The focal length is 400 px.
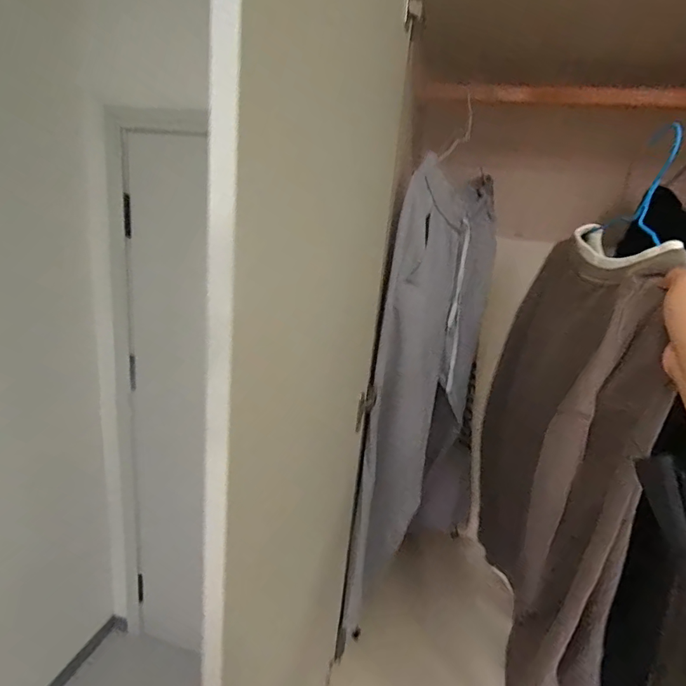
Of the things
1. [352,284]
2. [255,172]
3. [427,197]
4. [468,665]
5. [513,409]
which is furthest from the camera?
[468,665]

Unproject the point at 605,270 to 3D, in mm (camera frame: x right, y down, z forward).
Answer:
(334, -92, 512)

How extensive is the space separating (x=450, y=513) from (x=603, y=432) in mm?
843

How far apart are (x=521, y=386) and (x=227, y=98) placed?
634 mm

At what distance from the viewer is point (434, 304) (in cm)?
77.2

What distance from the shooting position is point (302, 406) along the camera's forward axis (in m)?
0.562

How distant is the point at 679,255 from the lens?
418 mm

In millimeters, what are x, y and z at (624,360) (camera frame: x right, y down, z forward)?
(293, 18, 420)

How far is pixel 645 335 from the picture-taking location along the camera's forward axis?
0.406m

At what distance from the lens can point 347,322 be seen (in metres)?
0.553

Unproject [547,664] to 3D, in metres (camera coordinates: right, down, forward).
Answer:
(0.270, 0.426, 0.533)

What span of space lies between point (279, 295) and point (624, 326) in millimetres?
372

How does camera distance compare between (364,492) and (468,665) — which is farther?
(468,665)

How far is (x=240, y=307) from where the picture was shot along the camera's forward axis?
453 mm

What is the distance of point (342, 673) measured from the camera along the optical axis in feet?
3.858

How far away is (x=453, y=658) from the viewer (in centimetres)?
111.2

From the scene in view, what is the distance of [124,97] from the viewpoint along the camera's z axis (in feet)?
3.449

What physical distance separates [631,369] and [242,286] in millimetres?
418

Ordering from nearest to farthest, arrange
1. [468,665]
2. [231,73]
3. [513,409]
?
[231,73]
[513,409]
[468,665]

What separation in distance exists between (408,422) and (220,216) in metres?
0.625

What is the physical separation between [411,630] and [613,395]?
1.084 m

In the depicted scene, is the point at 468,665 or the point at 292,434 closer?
the point at 292,434

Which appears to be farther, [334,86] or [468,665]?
[468,665]
